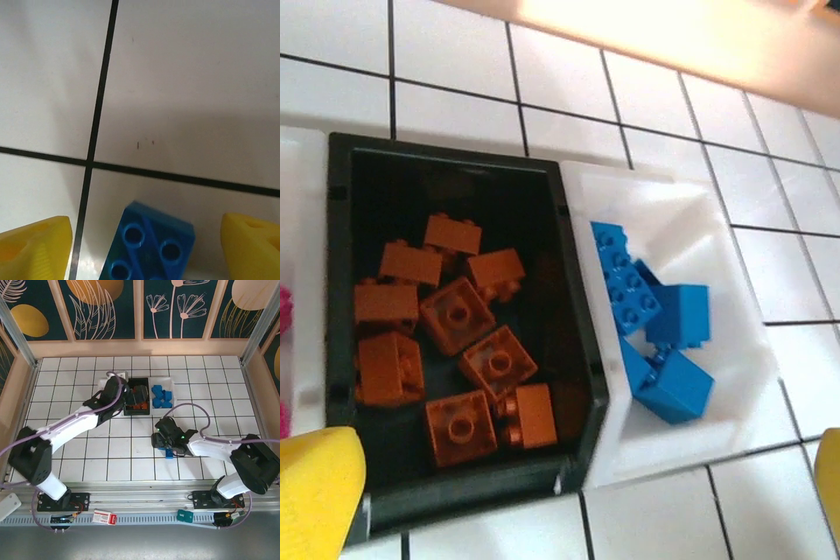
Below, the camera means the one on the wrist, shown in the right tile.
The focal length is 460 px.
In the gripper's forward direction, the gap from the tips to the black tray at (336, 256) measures 10.7 cm.
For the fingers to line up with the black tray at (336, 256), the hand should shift 10.5 cm left.
